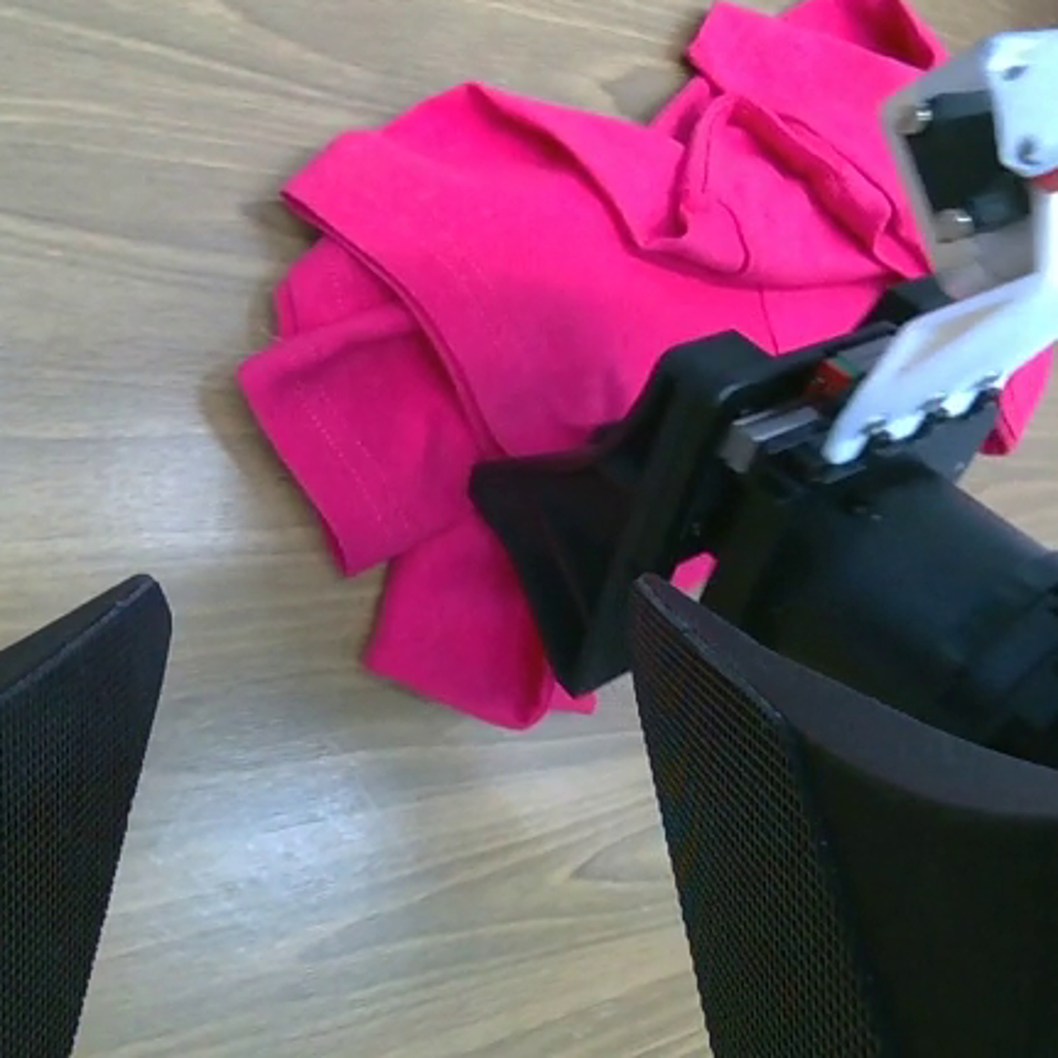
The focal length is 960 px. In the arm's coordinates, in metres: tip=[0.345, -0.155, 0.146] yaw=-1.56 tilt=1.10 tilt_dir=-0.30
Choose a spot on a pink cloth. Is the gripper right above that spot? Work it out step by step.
Pink cloth: at (504, 271)
Where the gripper would land: (162, 606)
Offset right in the image ~ 0.085 m
Offset up in the image ~ 0.097 m
Image right, in the arm's axes = (cos(yaw), sin(yaw)) = (cos(-1.56), sin(-1.56)) = (0.011, -1.000)
Image up, in the arm's axes = (-sin(yaw), cos(yaw)) = (1.000, 0.011)
Move = offset right * image right + offset up * image up = 0.085 * (0.011, -1.000) + 0.097 * (1.000, 0.011) = (0.098, -0.084) m
Goal = tip + move = (0.345, -0.155) + (0.098, -0.084) = (0.443, -0.239) m
Length of the move = sqrt(0.098**2 + (-0.084)**2) = 0.129 m
Lined up (within 0.02 m)? 0.129 >= 0.02, so no
